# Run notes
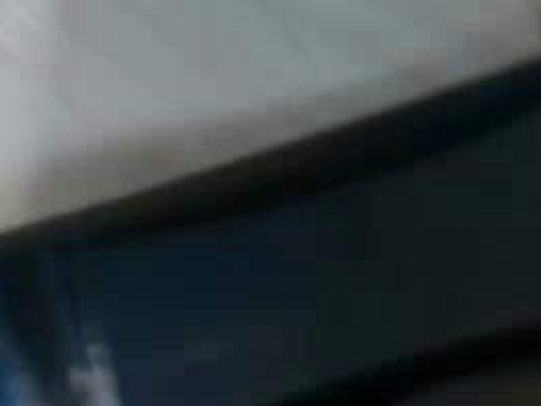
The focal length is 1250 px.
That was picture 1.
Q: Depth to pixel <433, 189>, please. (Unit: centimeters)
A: 9.0 cm.
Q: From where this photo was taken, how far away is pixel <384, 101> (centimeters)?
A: 10.0 cm.
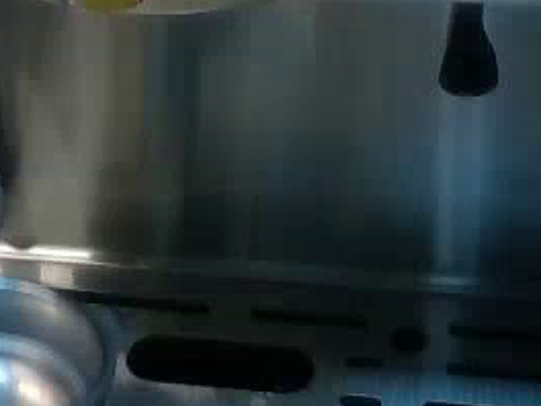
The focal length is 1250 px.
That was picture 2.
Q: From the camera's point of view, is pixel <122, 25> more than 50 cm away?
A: No.
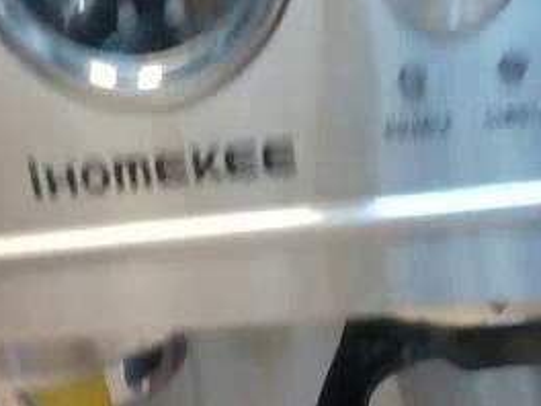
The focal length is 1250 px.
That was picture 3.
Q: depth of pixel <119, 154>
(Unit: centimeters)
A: 17.8 cm.
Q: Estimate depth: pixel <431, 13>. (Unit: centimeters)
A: 16.3 cm.
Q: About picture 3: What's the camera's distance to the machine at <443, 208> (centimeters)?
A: 17.2 cm.
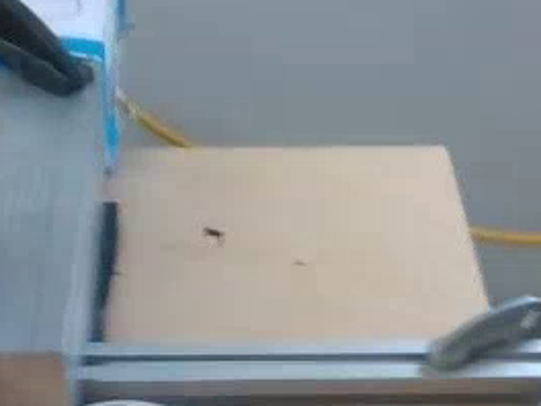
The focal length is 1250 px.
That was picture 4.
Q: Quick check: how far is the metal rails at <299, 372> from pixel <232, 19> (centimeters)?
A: 82.1 cm.
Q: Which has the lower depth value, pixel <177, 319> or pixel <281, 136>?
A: Pixel <177, 319>.
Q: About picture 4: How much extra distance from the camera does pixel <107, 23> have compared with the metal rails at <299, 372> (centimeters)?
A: 19.6 cm.
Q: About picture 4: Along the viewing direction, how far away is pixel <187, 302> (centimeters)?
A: 69.0 cm.
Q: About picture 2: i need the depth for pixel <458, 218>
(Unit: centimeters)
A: 37.5 cm.
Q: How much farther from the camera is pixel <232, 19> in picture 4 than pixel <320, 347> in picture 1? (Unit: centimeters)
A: 127.8 cm.
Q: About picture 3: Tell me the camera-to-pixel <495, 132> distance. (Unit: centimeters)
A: 16.7 cm.
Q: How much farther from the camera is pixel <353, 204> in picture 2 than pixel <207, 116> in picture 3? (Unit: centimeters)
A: 20.3 cm.
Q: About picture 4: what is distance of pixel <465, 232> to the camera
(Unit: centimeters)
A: 75.0 cm.
